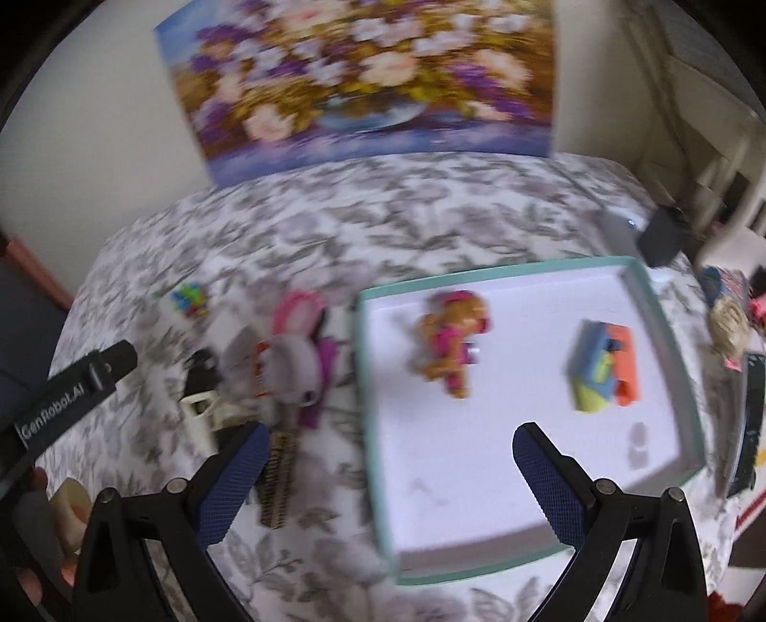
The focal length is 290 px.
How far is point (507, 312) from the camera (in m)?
0.25
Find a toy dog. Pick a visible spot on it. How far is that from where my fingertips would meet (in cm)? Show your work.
Where the fingertips would meet: at (390, 418), depth ~ 12.9 cm
Toy dog: at (464, 316), depth ~ 21.4 cm
Forward = object depth - fingertip depth = 21.4 - 12.9 = 8.5 cm
Right of the fingertips ~ 5.5 cm
Down from the fingertips ~ -5.2 cm
Distance = sqrt(forward**2 + right**2 + down**2) = sqrt(8.5**2 + 5.5**2 + (-5.2)**2) = 11.4 cm
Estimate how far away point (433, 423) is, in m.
0.22
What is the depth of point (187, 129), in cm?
35.7
